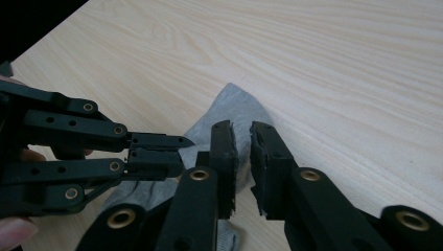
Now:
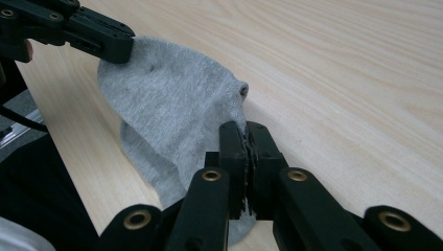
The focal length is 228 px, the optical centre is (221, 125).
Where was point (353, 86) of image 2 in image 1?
[368, 149]
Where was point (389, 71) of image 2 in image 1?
[410, 125]
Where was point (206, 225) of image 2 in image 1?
on the gripper
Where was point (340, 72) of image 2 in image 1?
[349, 130]
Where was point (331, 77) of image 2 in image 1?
[339, 139]
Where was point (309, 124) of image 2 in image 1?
hidden
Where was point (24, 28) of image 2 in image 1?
moved
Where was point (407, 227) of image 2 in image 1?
on the gripper
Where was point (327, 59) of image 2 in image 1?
[331, 112]
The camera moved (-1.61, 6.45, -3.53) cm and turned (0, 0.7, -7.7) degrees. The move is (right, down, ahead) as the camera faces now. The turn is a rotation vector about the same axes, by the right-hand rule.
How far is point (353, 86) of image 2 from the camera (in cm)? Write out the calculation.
Match in image 1: (368, 149)
Lens distortion: small
Without the rotation = (368, 149) rotated by (0, -0.7, 7.7) degrees = (360, 168)
Shift in y = 168 − 86 = 82 px
Pixels from centre = 168 − 125 = 43 px
Depth = (focal length × move down − pixels from centre × move ahead) ÷ shift = (228 × 6.45 − 43 × (-3.53)) ÷ 82 = (1470.6 − (-151.79)) ÷ 82 = 1622.39 ÷ 82 = 19.8 cm
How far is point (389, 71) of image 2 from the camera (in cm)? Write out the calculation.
Match in image 1: (410, 125)
Lens distortion: small
Without the rotation = (410, 125) rotated by (0, -0.7, 7.7) degrees = (404, 150)
Shift in y = 150 − 71 = 79 px
Pixels from centre = 150 − 125 = 25 px
Depth = (focal length × move down − pixels from centre × move ahead) ÷ shift = (228 × 6.45 − 25 × (-3.53)) ÷ 79 = (1470.6 − (-88.25)) ÷ 79 = 1558.85 ÷ 79 = 19.7 cm
